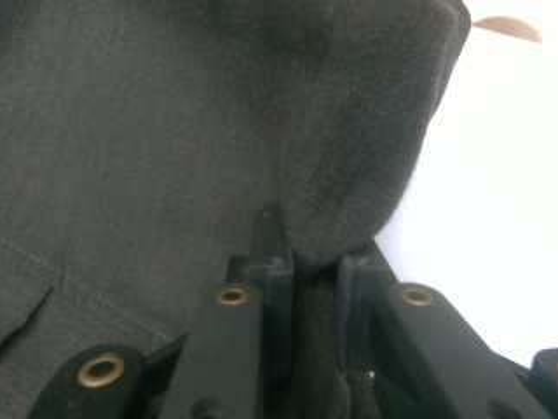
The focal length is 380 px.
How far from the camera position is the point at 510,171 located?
206 mm

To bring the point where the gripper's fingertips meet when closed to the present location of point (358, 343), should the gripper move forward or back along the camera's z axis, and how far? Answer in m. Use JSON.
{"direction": "back", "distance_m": 0.030}

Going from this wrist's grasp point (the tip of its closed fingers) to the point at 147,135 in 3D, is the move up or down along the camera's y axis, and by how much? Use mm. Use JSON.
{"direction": "up", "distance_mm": 38}

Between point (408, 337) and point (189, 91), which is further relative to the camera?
point (189, 91)

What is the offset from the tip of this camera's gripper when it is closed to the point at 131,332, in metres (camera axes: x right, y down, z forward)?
(-0.064, 0.042, 0.035)

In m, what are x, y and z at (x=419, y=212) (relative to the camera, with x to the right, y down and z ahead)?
(0.075, 0.001, 0.205)

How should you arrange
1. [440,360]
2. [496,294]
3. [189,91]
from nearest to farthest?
[440,360], [189,91], [496,294]

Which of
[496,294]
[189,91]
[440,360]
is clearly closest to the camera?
[440,360]

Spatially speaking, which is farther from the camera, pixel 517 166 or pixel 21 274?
pixel 517 166

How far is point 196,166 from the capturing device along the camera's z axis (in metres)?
0.153

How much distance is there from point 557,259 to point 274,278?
0.177m

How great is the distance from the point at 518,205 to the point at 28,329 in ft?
0.794

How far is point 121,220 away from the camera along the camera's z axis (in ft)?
0.523

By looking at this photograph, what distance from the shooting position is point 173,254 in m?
0.150

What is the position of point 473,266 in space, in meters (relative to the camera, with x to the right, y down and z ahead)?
(0.098, 0.029, 0.192)

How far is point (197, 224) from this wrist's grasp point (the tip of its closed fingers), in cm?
5.3

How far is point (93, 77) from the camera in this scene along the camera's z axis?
0.160 m

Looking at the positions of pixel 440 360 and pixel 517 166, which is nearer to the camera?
pixel 440 360

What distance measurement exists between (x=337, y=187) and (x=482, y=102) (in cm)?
17.3

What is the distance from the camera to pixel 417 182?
0.210 meters

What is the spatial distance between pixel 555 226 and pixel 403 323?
17.5 cm

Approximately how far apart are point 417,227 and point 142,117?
14.6 centimetres

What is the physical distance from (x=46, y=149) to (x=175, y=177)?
0.065 metres

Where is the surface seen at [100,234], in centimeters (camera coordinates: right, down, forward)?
(-7.7, 1.1, 16.1)

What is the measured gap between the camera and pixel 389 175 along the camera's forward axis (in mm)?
93

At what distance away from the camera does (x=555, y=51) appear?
0.742ft

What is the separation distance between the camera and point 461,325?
6.4cm
